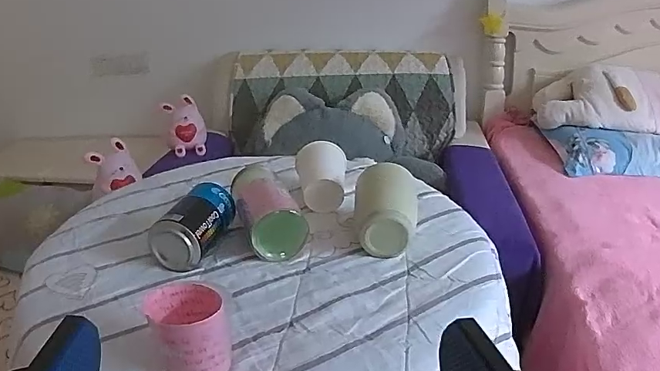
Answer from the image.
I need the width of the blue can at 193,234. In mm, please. 60 millimetres, roughly.
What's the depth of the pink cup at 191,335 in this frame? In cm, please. 33.4 centimetres or so.
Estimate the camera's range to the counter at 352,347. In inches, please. Approximately 14.9 inches.
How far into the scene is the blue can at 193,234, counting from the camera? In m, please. Its depth is about 0.492 metres.
